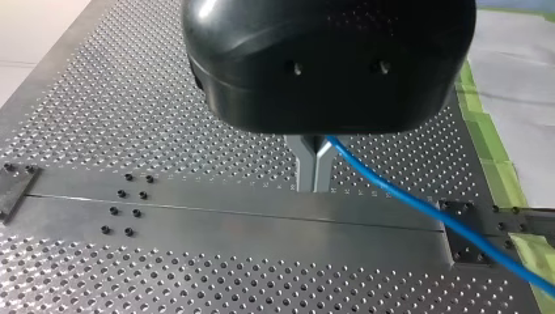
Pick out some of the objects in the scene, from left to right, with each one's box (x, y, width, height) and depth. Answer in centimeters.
- black metal bracket: [0, 164, 41, 61]; 56.1 cm
- black metal bracket: [439, 200, 90, 66]; 52.1 cm
- green tape: [457, 61, 71, 147]; 62.2 cm
- green tape: [509, 234, 46, 80]; 52.5 cm

